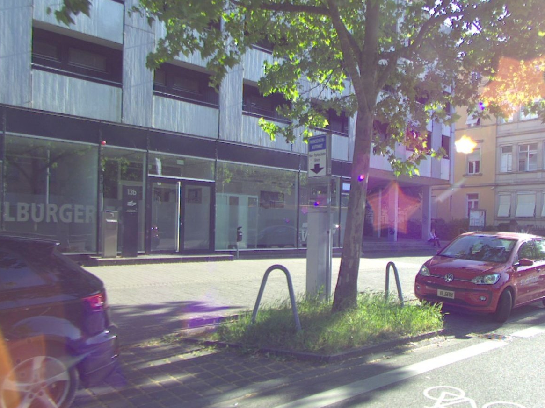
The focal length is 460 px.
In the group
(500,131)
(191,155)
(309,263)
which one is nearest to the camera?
(309,263)

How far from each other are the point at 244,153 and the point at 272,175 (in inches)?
179

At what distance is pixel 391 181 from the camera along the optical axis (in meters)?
29.2

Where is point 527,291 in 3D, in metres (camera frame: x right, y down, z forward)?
(4.64, 1.54, 8.47)

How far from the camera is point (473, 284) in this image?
7.88 meters

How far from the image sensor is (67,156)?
601 inches

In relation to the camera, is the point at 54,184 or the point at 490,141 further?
the point at 490,141

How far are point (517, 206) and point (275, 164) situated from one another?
1188 inches

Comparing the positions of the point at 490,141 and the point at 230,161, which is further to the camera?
the point at 490,141

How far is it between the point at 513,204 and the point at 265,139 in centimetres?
2896

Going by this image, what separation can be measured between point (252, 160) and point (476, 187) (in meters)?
31.6

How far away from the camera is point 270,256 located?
16784mm

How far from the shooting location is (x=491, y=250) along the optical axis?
9852 mm

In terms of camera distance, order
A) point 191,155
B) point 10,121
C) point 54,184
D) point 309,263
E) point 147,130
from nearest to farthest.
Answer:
point 309,263 → point 10,121 → point 147,130 → point 191,155 → point 54,184

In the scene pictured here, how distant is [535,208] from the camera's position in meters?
38.5

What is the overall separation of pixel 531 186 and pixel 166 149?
34731 millimetres

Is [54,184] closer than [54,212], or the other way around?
[54,212]

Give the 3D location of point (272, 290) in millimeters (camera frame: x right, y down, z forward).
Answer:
(1, 1738, 9566)

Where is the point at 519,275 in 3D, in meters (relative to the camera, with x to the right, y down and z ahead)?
(4.35, 1.21, 8.22)

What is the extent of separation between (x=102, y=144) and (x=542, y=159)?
3673cm

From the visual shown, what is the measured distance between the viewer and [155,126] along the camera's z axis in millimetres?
14327

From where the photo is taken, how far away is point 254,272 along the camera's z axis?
41.4 ft

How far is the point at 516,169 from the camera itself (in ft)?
131
